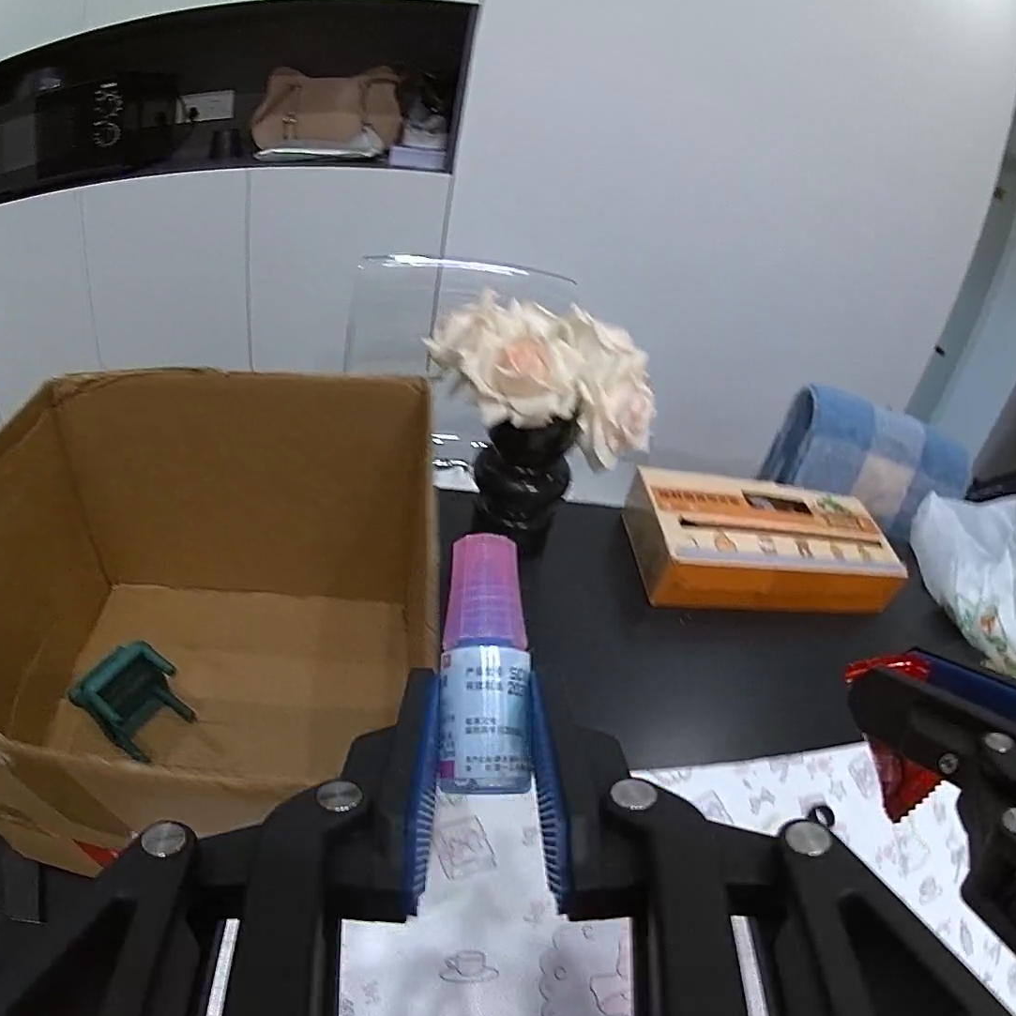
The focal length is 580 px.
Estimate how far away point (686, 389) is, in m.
1.336
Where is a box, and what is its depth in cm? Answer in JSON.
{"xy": [743, 544], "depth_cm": 52.0}
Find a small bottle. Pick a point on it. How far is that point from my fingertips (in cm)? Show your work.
Where the fingertips would meet: at (481, 686), depth ~ 13.1 cm
Small bottle: at (482, 667), depth ~ 12.1 cm
Forward = object depth - fingertip depth = 12.1 - 13.1 = -1.0 cm
Right of the fingertips ~ 0.0 cm
Down from the fingertips ~ -0.7 cm
Total distance = sqrt(forward**2 + right**2 + down**2) = sqrt((-1.0)**2 + 0.0**2 + (-0.7)**2) = 1.2 cm
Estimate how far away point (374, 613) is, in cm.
46.8
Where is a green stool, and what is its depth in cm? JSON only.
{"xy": [123, 688], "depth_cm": 32.3}
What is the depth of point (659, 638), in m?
0.509
